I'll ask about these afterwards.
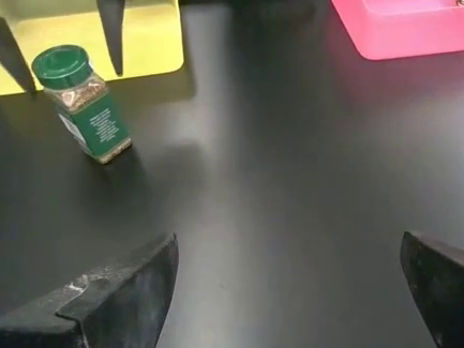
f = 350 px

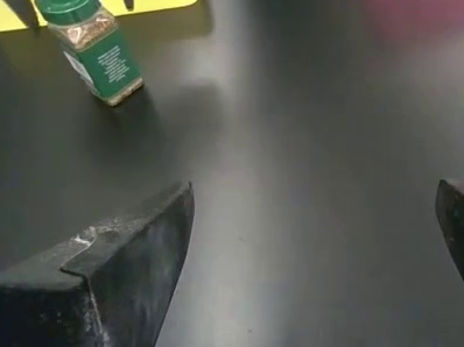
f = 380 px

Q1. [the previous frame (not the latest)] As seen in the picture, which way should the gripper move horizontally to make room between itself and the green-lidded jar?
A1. Right

